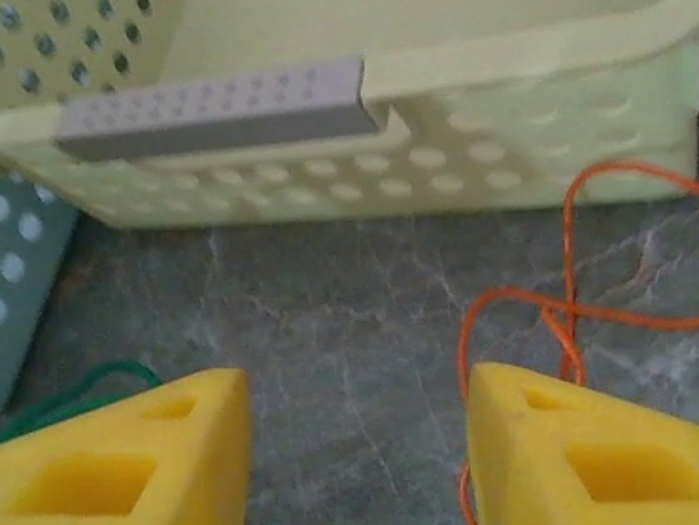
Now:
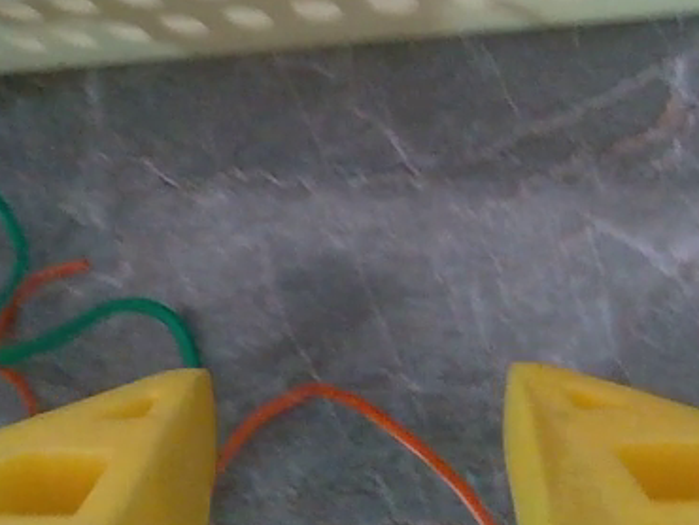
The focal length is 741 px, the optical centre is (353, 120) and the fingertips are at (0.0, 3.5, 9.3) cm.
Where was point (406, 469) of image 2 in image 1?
out of view
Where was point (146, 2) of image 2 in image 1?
[278, 177]
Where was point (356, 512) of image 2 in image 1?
out of view
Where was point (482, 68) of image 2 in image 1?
[510, 235]
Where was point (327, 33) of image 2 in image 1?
[398, 205]
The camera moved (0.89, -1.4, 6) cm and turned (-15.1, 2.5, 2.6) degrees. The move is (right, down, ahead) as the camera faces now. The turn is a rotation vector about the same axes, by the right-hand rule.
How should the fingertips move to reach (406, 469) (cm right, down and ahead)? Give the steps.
Match in image 1: out of view, so can't triangulate
Estimated depth: about 13.0 cm
Right of the camera = (x - centre x) * depth / focal length = (406 - 353) * 13.0 / 741 = 0.9 cm
Down from the camera = (y - centre y) * depth / focal length = (469 - 120) * 13.0 / 741 = 6.1 cm
From the fingertips = (right, down, depth) - fingertips = (0.9, 6.1, 13.0) - (0.0, 3.5, 9.3) = (0.9, 2.6, 3.7) cm
Between the fingers? no
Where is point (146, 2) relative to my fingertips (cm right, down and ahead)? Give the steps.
Match in image 1: (278, 177)
Lens distortion: small
Without the rotation = (278, 177) rotated by (15.1, -2.5, -2.6) degrees = (242, -16)
Parallax in x = 242 - 146 = 96 px
Pixels from centre = 242 - 353 = -111 px
Depth = (focal length * move right - pixels from centre * move ahead) / parallax = (741 * 0.89 - (-111) * 6) / 96 = (659.49 - (-666)) / 96 = 1325.49 / 96 = 13.8 cm
Right of the camera = (x - centre x) * depth / focal length = (146 - 353) * 13.8 / 741 = -3.9 cm
Down from the camera = (y - centre y) * depth / focal length = (2 - 120) * 13.8 / 741 = -2.2 cm
From the fingertips = (right, down, depth) - fingertips = (-3.9, -2.2, 13.8) - (0.0, 3.5, 9.3) = (-3.9, -5.7, 4.5) cm
Between the fingers? no
